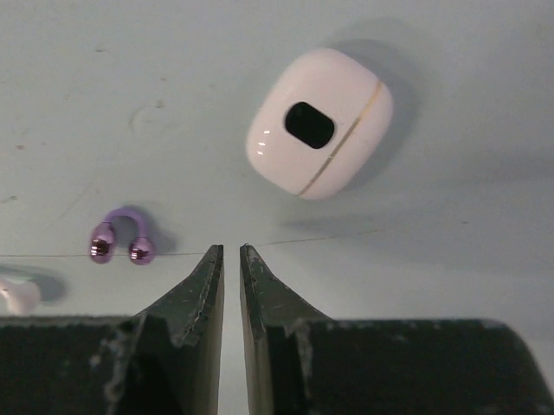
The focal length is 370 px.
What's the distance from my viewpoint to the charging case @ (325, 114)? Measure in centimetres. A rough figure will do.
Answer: 13 cm
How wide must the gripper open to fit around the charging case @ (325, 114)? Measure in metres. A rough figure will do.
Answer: 0.04 m
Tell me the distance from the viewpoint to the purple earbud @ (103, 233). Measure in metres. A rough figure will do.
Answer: 0.16 m
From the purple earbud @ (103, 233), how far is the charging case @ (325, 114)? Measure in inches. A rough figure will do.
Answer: 4 in
